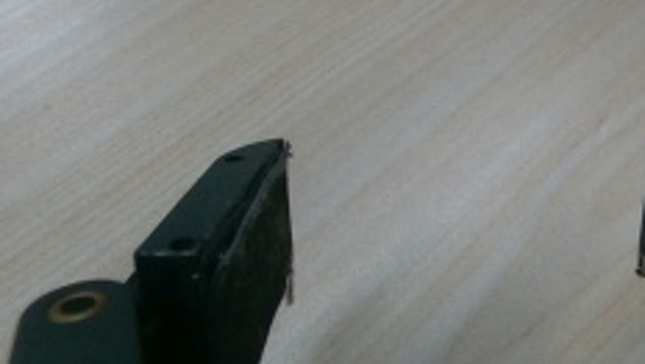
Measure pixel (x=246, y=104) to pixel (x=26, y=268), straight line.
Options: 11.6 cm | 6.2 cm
6.2 cm
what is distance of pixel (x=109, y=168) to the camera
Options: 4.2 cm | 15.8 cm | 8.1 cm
15.8 cm
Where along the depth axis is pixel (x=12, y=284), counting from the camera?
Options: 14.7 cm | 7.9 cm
14.7 cm
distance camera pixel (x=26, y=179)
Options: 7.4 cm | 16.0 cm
16.0 cm
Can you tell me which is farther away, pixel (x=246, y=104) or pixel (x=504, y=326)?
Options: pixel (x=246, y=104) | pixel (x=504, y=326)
pixel (x=246, y=104)
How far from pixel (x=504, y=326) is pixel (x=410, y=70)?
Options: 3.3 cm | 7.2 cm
7.2 cm
